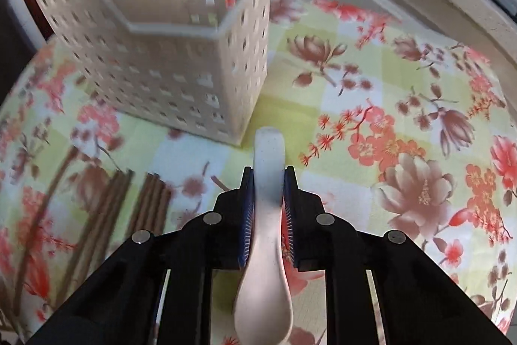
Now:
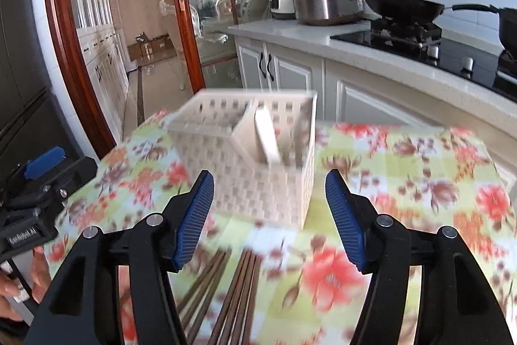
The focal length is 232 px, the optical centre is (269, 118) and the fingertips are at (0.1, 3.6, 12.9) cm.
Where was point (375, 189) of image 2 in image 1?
[364, 95]
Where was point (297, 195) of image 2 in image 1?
[217, 78]
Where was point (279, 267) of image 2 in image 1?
[195, 209]
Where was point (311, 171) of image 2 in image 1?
[259, 46]
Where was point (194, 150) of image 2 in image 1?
[63, 13]
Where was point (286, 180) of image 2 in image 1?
[193, 51]
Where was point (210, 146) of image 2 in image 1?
out of view
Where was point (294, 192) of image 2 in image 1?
[210, 72]
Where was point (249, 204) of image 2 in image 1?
[148, 94]
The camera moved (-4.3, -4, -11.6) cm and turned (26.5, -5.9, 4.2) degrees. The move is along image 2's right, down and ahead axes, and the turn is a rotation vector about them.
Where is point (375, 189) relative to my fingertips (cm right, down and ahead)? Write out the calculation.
In image 1: (364, 95)
Lens distortion: too large to triangulate
Estimated depth ~ 30.2 cm
Right of the camera ~ 15.5 cm
Down from the camera ~ 10.2 cm
From the fingertips = (right, down, depth) - fingertips = (15.5, 10.2, 30.2) - (0.1, 3.6, 12.9) = (15.4, 6.6, 17.3) cm
Is that point where the fingertips would close? no
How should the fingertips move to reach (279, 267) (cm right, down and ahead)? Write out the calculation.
In image 1: (195, 209)
Lens distortion: too large to triangulate
Estimated depth ~ 22.4 cm
Right of the camera ~ 1.1 cm
Down from the camera ~ 16.8 cm
From the fingertips = (right, down, depth) - fingertips = (1.1, 16.8, 22.4) - (0.1, 3.6, 12.9) = (1.0, 13.2, 9.5) cm
Is that point where the fingertips would close? no
